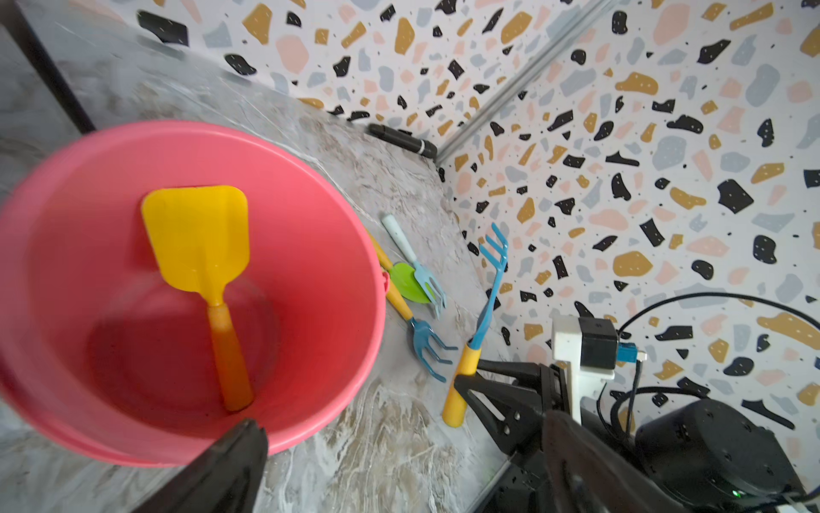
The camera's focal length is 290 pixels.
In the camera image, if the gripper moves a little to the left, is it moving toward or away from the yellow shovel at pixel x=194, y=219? toward
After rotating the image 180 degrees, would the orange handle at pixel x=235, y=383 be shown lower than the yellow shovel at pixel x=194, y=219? no
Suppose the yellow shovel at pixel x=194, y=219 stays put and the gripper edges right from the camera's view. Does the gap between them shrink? no
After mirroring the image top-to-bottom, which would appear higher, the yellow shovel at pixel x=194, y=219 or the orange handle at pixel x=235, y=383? the orange handle
